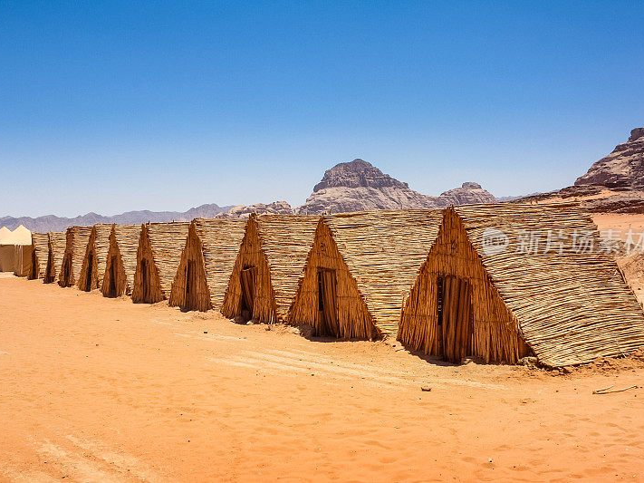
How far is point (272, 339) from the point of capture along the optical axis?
10972mm

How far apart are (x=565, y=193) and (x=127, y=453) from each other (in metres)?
46.3

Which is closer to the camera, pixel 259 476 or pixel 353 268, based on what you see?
pixel 259 476

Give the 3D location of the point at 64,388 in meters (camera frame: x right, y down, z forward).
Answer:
(-4.03, 2.30, 7.21)

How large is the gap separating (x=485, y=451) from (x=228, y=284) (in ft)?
32.8

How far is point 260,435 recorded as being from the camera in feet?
18.0

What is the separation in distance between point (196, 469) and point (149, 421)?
5.16 feet

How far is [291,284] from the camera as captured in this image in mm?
12177

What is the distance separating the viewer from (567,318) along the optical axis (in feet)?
24.5

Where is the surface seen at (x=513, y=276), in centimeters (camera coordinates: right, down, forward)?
(320, 59, 773)

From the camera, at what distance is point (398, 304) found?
10.2 metres

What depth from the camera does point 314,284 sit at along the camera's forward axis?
446 inches

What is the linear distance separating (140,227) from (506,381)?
16.2 meters

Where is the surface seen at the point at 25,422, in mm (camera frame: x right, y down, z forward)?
(-3768, 2306, 5859)

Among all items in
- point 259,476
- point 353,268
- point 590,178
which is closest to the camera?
point 259,476

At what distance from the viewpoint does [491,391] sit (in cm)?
671

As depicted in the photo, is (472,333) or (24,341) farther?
(24,341)

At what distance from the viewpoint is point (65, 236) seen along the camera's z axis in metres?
25.8

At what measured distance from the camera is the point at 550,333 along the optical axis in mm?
7292

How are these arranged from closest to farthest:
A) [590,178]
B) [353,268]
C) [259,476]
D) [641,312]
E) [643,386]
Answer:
1. [259,476]
2. [643,386]
3. [641,312]
4. [353,268]
5. [590,178]

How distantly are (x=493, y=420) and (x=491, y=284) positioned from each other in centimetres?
263

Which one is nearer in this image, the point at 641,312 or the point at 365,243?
the point at 641,312

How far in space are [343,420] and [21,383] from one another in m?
5.33
